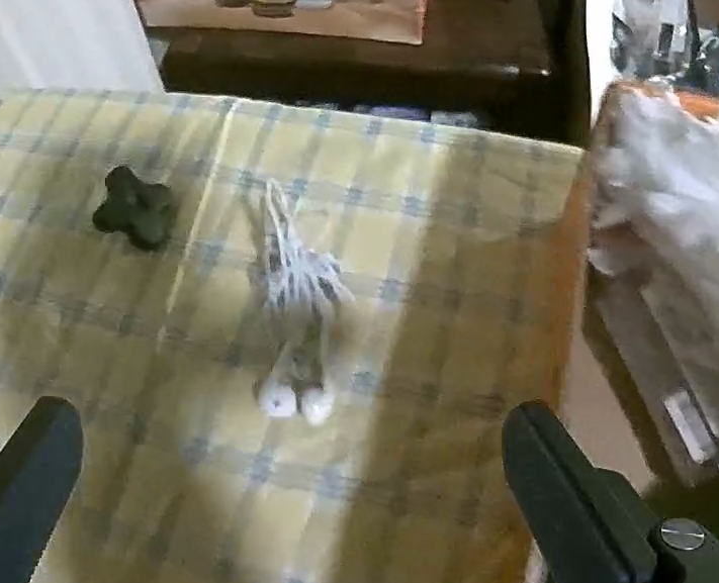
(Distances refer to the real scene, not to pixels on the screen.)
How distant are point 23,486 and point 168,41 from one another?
0.643 meters

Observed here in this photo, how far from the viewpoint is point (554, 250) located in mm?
290

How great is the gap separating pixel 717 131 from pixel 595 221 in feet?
0.199

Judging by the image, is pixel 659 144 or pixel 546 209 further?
pixel 546 209

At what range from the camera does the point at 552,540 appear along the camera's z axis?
9.0cm

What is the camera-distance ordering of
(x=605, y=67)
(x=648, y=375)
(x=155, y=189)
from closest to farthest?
1. (x=648, y=375)
2. (x=155, y=189)
3. (x=605, y=67)

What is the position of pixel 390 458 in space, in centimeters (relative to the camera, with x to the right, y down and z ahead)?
(1.4, 6.9, 24.9)

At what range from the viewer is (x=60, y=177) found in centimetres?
31.3

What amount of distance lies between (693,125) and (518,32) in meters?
0.481

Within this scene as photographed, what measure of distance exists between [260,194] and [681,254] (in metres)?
0.198

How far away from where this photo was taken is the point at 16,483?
0.078m

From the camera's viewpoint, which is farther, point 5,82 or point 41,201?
point 5,82

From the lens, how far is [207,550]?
0.236 m

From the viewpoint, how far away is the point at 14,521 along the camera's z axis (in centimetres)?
7.5

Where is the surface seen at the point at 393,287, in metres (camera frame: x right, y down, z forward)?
(0.016, -0.002, 0.281)

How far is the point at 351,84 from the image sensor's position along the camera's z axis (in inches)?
24.55

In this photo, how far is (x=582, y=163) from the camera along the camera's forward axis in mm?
224

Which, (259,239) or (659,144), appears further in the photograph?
(259,239)

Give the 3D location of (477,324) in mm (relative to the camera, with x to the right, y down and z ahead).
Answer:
(53, 15, 274)

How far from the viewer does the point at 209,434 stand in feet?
0.831

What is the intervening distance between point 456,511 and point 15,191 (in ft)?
0.939

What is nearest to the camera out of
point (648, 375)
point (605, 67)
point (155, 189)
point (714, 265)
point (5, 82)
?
point (714, 265)

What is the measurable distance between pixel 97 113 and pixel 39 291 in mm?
117
